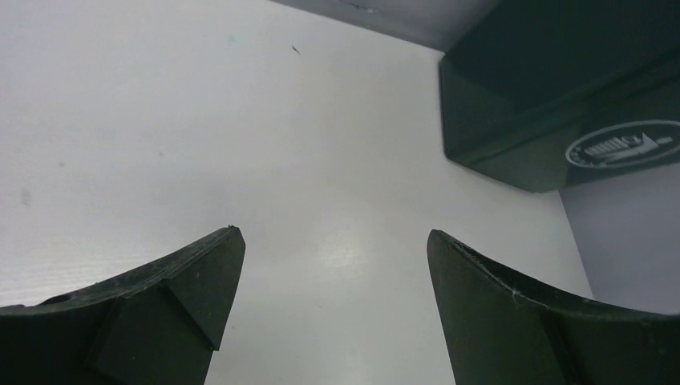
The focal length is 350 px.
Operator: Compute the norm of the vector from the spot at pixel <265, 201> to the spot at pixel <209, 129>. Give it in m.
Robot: 0.095
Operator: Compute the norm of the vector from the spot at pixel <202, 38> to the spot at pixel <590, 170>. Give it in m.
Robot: 0.565
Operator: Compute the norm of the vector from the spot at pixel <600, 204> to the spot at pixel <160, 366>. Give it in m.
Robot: 0.831
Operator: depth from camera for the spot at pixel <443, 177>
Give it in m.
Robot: 0.541
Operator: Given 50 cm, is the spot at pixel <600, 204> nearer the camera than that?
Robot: No
